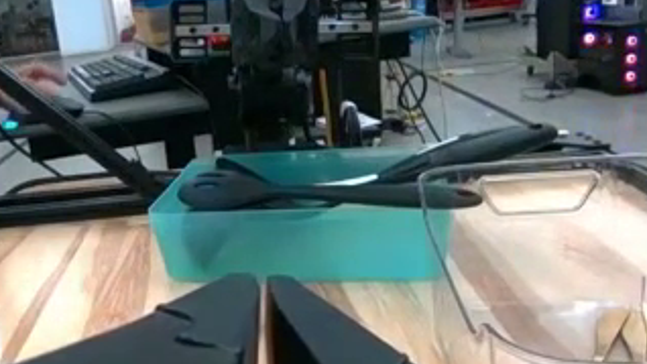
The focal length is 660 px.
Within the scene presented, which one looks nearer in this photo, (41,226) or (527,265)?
(527,265)

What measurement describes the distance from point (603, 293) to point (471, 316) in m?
0.104

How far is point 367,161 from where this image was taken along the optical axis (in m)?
0.726

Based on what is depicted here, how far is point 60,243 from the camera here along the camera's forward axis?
68.5 centimetres

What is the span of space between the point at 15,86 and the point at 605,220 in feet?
2.037

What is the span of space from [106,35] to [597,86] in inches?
147.65

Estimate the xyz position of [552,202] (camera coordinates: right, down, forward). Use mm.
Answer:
(227, 21, 728)

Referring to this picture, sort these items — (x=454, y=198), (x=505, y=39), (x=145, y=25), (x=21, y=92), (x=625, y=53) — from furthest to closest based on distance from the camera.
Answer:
(x=505, y=39) > (x=625, y=53) > (x=145, y=25) > (x=21, y=92) > (x=454, y=198)

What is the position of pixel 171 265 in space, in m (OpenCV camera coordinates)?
(-0.136, 0.074, 0.574)

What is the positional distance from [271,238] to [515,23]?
19.421 ft

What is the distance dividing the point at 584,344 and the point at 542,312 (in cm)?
4.6

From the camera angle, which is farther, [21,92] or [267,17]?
[21,92]

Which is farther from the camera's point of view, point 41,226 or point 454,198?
point 41,226

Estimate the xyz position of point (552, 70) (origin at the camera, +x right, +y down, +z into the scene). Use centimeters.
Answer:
(171.7, -86.2, 551.2)

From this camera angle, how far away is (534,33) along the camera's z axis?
234.34 inches

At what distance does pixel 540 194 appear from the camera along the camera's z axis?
75.5cm

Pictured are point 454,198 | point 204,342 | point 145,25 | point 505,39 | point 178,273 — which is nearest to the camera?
point 204,342

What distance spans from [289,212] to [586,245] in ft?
0.865

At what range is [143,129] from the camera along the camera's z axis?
1063 mm

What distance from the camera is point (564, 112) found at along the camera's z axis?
4.820 metres

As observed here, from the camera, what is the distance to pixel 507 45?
599.0 centimetres

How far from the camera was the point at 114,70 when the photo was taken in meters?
1.326

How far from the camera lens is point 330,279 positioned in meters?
0.569
